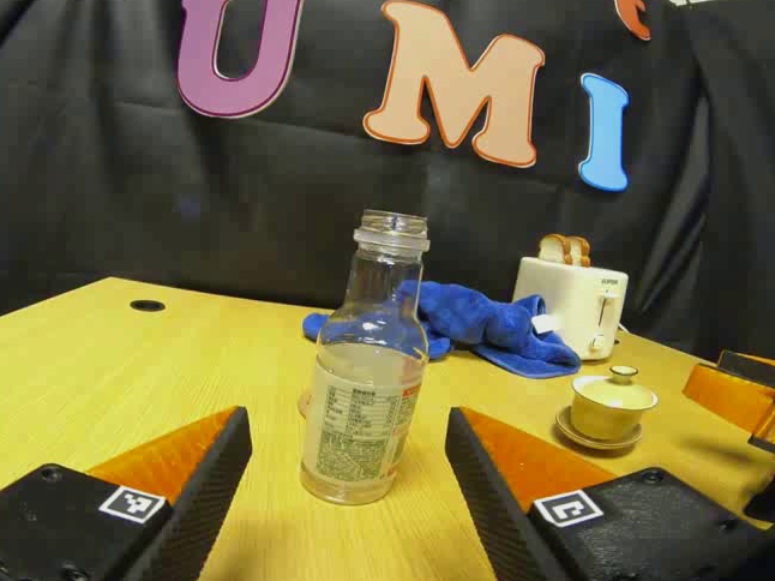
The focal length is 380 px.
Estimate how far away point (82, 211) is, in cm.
55.3
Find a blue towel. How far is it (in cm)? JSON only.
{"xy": [484, 323], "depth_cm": 48.4}
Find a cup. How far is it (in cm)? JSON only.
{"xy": [612, 401], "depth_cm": 24.0}
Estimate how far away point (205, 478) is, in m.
0.088
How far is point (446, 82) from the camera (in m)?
0.590
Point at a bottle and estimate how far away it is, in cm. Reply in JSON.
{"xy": [372, 339], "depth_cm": 17.0}
